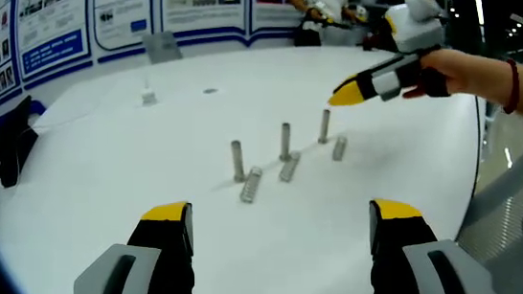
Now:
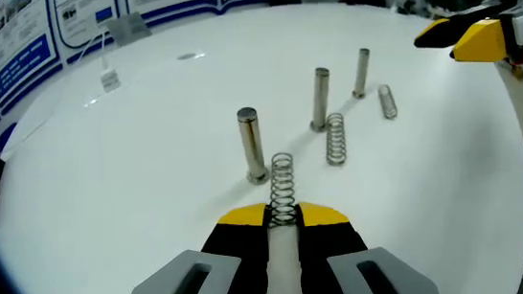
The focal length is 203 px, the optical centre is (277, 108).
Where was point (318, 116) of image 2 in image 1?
[283, 152]
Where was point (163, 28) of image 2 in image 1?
[193, 51]
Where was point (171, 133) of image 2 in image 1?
[194, 147]
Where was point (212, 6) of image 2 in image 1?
[240, 35]
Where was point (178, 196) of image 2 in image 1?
[193, 182]
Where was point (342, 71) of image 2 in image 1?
[321, 121]
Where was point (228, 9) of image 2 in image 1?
[255, 40]
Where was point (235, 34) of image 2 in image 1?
[252, 76]
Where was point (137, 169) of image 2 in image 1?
[169, 164]
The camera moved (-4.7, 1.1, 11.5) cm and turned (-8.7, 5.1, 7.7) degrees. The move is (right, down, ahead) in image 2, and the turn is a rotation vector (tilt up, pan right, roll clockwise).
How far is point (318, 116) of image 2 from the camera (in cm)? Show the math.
Match in image 1: (283, 152)
Lens distortion: small
Corrected for the turn = (283, 152) rotated by (8.7, -5.1, -7.7) degrees = (269, 121)
Parallax in x = 269 - 318 = -49 px
Pixels from centre = 269 - 277 = -8 px
Depth = (focal length * move right - pixels from centre * move ahead) / parallax = (203 * (-4.7) - (-8) * 11.5) / (-49) = (-954.1 - (-92)) / (-49) = -862.1 / (-49) = 17.6 cm
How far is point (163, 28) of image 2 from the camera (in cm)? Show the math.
Match in image 1: (193, 51)
Lens distortion: too large to triangulate
Depth by eye: about 172.6 cm
